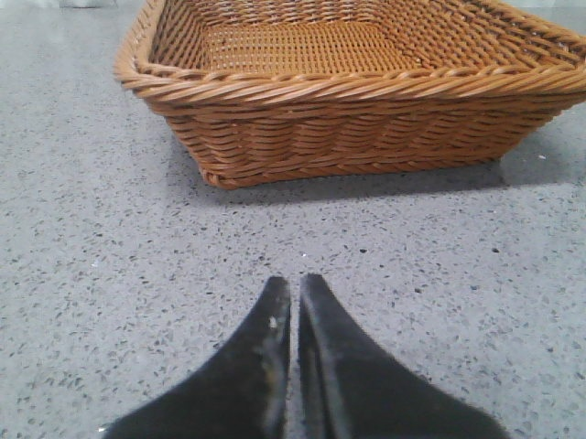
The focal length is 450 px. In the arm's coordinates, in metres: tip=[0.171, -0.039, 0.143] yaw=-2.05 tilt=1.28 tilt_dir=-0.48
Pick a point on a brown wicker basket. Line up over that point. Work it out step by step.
Brown wicker basket: at (276, 91)
Spot straight below the gripper: (283, 407)
Offset right in the image ~ -0.009 m
Offset up in the image ~ 0.098 m
Image right, in the arm's axes = (cos(yaw), sin(yaw)) = (cos(-2.05), sin(-2.05)) = (-0.461, -0.887)
Image up, in the arm's axes = (-sin(yaw), cos(yaw)) = (0.887, -0.461)
Move = offset right * image right + offset up * image up = -0.009 * (-0.461, -0.887) + 0.098 * (0.887, -0.461) = (0.091, -0.037) m
Target = tip + move = (0.171, -0.039) + (0.091, -0.037) = (0.262, -0.076) m
Length of the move = sqrt(0.091**2 + (-0.037)**2) = 0.098 m
Lined up before moving (within 0.02 m)? 0.098 >= 0.02, so no
